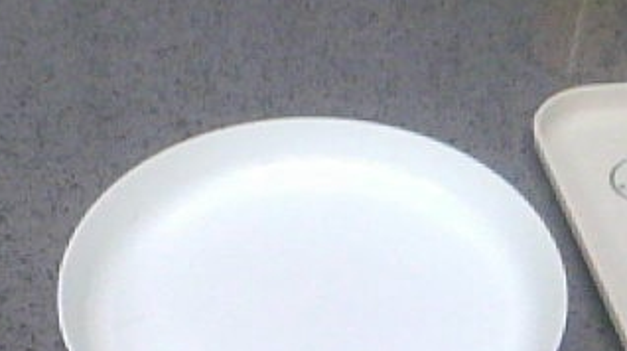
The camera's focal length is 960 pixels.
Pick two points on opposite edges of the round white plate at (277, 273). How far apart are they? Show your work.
True size ~ 18.1 cm
Edge pixels: (59, 319), (565, 279)
Size in pixels = sqrt((565 - 59)**2 + (319 - 279)**2) = 508 px
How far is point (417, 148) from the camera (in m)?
0.41
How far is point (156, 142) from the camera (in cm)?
44.4
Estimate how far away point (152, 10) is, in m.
0.53
